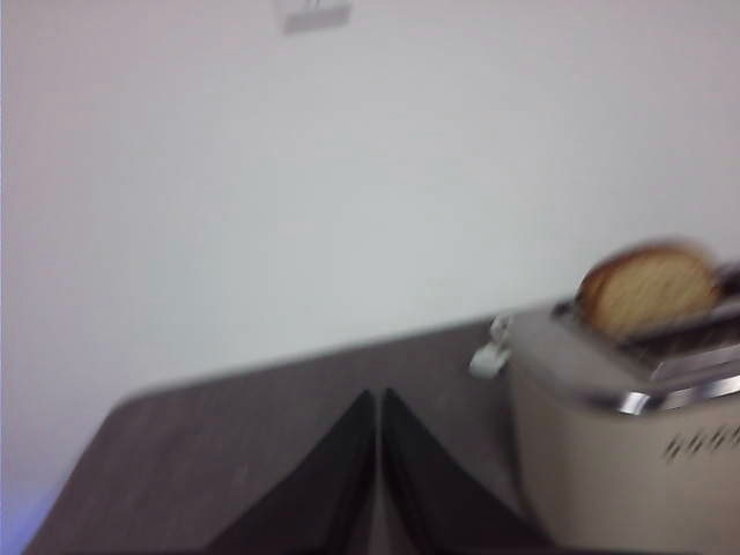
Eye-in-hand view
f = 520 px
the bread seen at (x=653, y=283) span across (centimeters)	5.9
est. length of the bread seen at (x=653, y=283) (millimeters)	100
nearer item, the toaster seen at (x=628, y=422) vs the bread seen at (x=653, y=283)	toaster
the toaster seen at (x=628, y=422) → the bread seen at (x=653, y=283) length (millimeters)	134
